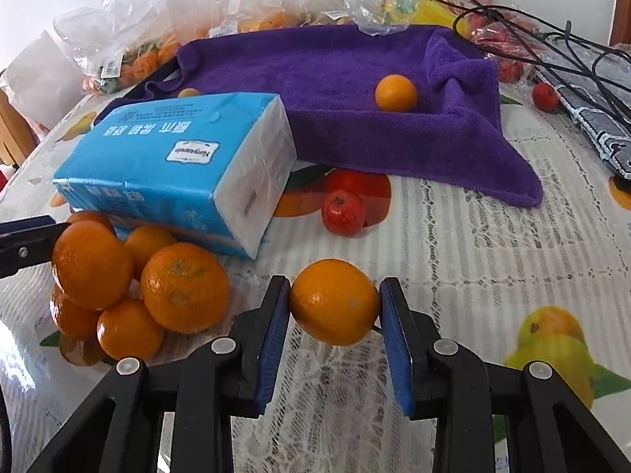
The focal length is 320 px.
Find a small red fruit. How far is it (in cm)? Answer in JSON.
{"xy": [344, 210], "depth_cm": 16.3}
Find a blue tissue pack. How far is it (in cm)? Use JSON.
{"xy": [202, 168], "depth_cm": 13.6}
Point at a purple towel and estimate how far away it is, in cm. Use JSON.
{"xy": [324, 71], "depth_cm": 31.5}
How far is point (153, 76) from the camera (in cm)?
32.0
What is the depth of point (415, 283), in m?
0.15
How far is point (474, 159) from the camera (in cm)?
17.8
